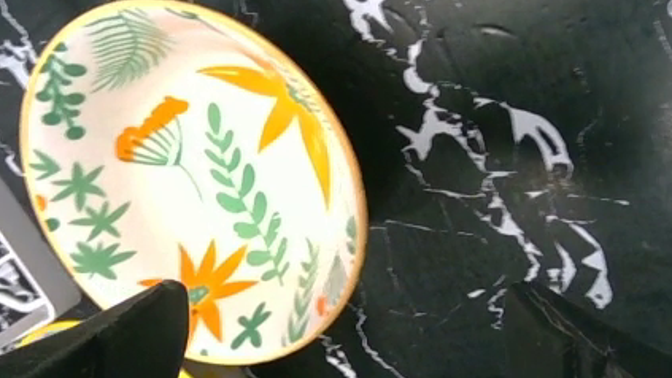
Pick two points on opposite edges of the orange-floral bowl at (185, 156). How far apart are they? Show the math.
Actual size: about 12.1 cm
Edge pixels: (29, 81), (357, 275)
Size in the image = sqrt((357 - 29)^2 + (275 - 81)^2) = 381 px
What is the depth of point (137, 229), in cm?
23.8
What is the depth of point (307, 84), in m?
0.167
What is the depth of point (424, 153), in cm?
22.2
